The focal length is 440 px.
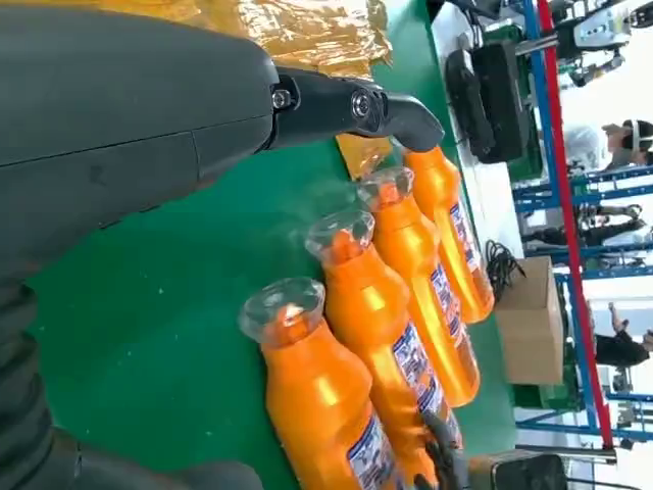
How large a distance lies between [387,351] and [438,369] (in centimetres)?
12.6

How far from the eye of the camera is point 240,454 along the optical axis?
0.921ft

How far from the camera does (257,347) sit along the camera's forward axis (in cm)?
30.9

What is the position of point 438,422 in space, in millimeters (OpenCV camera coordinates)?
(100, 158, 386)

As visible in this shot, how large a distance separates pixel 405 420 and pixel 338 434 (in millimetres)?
108

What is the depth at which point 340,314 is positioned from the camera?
359 millimetres

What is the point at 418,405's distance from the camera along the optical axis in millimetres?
382

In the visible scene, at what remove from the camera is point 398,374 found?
0.37m

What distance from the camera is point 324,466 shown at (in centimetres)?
28.7

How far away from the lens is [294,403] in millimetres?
283

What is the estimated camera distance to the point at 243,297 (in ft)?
0.99

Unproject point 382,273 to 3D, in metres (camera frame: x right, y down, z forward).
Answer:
(0.046, 0.023, 0.361)

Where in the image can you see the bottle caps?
(283, 306)
